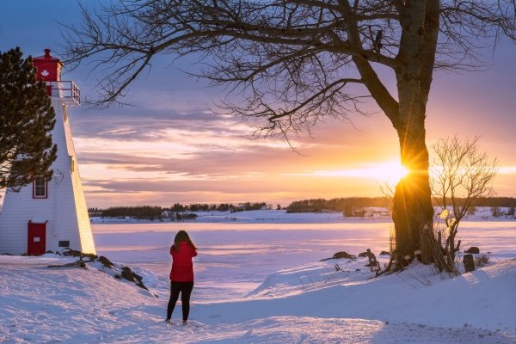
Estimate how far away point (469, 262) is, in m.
10.680
